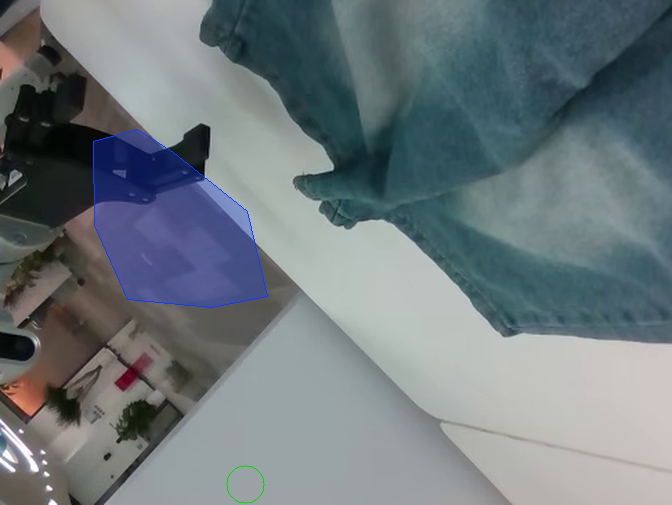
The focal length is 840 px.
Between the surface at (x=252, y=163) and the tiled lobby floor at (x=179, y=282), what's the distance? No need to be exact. 3.9 m
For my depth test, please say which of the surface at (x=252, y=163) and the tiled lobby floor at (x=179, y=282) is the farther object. The tiled lobby floor at (x=179, y=282)
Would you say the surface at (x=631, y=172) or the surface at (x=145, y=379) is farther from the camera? The surface at (x=145, y=379)
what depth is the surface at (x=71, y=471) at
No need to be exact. 5.5 m
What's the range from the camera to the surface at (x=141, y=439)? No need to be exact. 5.6 m
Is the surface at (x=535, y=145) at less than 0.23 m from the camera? No
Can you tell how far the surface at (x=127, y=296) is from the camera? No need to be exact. 5.8 m
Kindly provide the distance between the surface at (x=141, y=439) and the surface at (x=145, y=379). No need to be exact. 0.4 m
